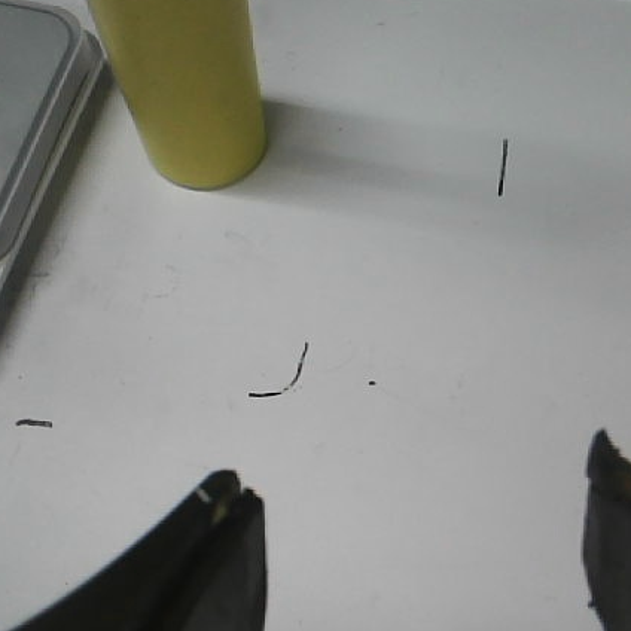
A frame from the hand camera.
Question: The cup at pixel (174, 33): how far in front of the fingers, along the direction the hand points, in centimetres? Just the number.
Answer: 20.9

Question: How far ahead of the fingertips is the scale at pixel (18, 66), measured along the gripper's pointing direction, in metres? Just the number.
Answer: 0.278

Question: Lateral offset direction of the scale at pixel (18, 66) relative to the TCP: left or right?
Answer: left

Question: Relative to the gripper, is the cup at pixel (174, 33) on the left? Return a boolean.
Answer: true

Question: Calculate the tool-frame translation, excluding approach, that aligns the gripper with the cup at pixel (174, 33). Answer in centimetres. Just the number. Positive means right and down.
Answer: [-9.5, -7.4]

